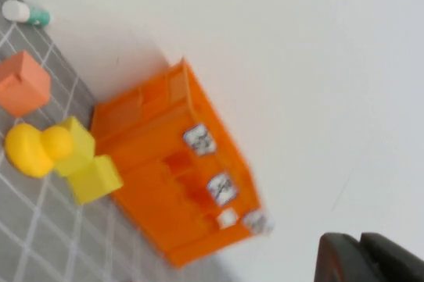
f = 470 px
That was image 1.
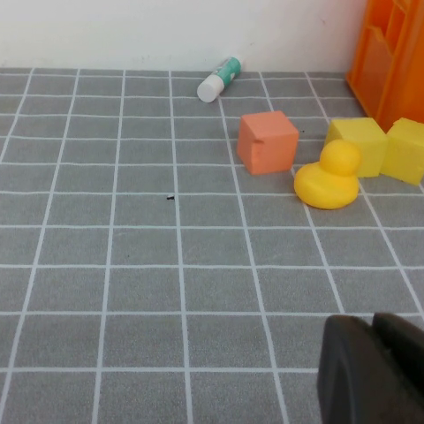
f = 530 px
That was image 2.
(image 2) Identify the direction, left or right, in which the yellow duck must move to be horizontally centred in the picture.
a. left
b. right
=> a
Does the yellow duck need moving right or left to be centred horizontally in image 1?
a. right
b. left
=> a
